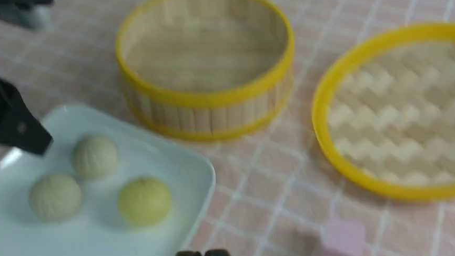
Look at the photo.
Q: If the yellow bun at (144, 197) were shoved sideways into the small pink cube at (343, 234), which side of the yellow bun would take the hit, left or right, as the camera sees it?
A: Right.
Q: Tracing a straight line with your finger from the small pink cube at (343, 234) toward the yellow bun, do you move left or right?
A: Left.
